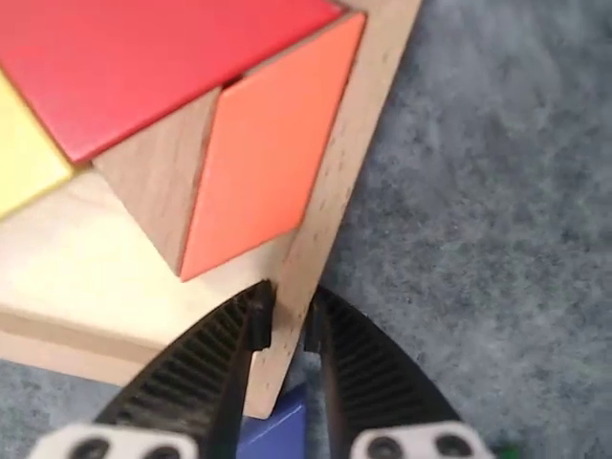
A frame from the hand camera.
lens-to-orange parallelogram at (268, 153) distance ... 9.6 cm
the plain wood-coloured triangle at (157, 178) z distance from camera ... 9.8 cm
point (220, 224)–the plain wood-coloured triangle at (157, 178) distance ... 1.7 cm
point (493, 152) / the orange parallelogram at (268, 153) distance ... 5.4 cm
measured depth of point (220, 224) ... 10.2 cm
